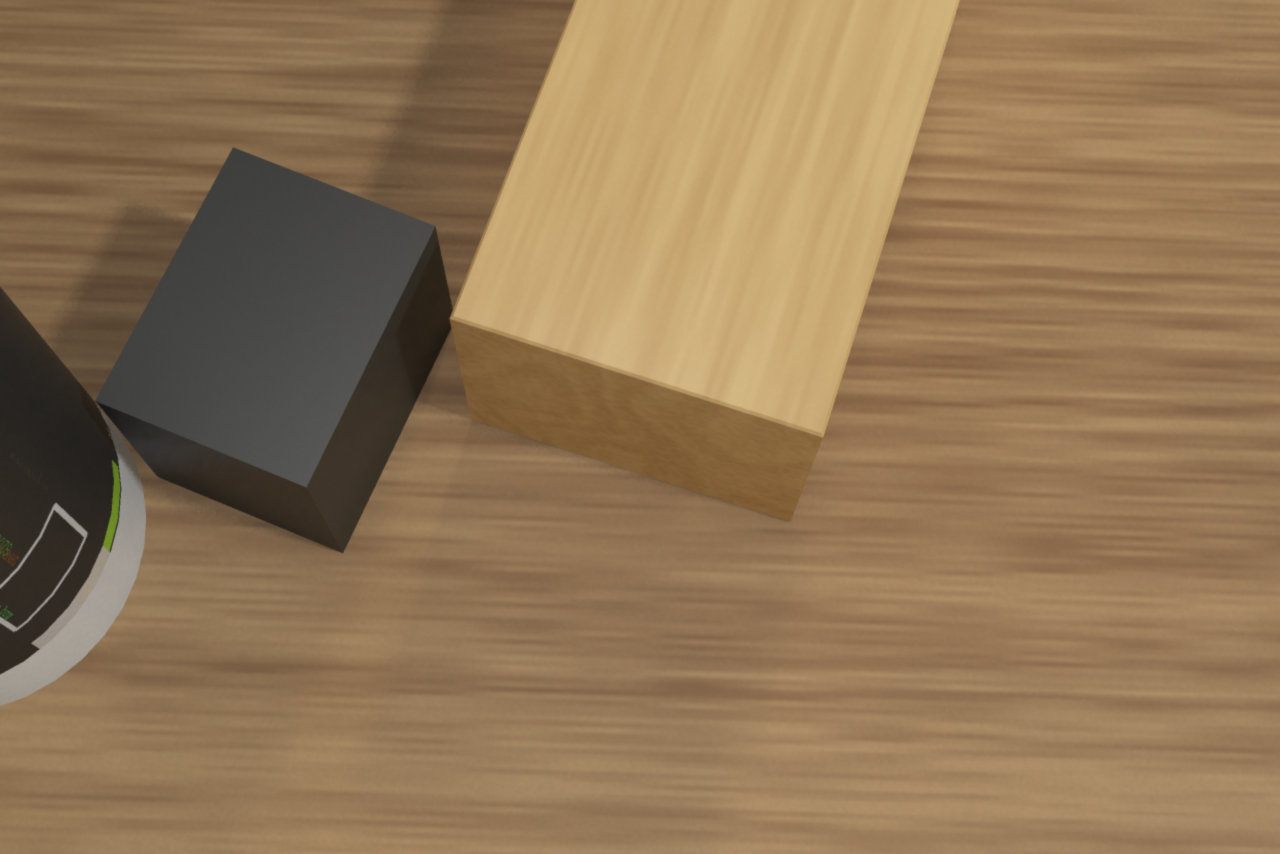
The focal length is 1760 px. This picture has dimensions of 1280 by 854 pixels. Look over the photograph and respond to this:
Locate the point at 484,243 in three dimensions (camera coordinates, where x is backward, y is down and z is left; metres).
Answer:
(-0.237, -0.025, 0.021)

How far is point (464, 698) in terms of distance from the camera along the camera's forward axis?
260mm

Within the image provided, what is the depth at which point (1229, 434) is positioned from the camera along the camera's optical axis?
0.905ft

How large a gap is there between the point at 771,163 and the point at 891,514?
6.1cm

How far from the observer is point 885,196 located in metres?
0.24

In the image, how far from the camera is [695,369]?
232mm

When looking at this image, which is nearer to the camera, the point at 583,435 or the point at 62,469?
the point at 62,469

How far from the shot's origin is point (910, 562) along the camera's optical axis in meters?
0.27

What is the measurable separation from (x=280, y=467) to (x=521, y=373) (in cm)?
3.6

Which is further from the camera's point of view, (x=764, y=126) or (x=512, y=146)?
(x=512, y=146)

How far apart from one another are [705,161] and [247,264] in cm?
6.5

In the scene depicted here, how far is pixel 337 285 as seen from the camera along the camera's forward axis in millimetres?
242

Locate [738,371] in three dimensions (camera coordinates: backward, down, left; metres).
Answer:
(-0.232, -0.007, -0.013)

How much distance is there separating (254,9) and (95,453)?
9.3 cm

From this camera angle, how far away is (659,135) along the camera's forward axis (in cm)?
24.3

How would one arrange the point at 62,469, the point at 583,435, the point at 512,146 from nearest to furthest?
1. the point at 62,469
2. the point at 583,435
3. the point at 512,146

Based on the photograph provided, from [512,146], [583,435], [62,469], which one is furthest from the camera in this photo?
[512,146]

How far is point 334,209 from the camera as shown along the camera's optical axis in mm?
246

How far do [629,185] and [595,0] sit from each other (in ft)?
0.10

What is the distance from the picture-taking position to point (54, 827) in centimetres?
25.3

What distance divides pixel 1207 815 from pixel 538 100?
0.14m

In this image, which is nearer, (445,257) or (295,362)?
(295,362)

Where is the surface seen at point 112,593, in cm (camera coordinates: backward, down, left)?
(-25.7, 2.4, 7.7)
